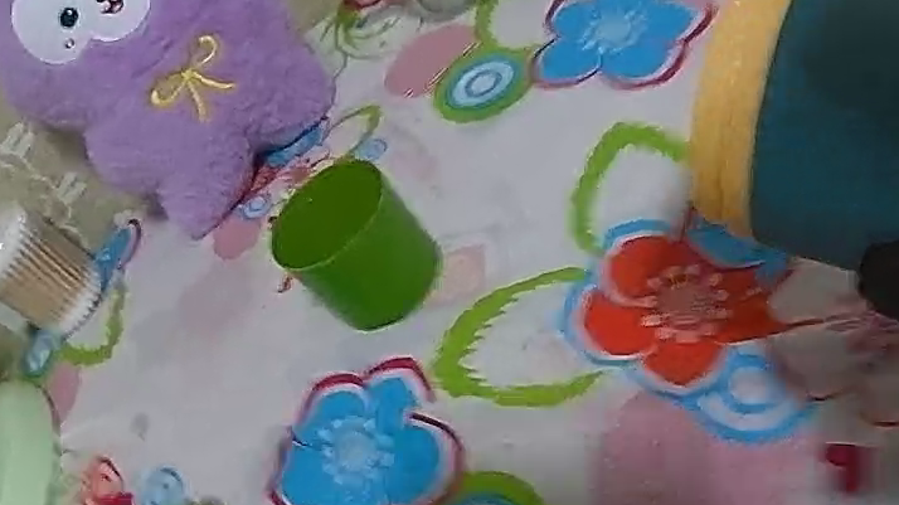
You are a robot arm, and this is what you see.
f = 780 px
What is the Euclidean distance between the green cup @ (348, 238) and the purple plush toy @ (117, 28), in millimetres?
About 175 millimetres apart.

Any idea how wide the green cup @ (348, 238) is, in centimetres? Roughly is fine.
Just about 5 centimetres.

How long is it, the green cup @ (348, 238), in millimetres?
I make the green cup @ (348, 238) about 68 millimetres.

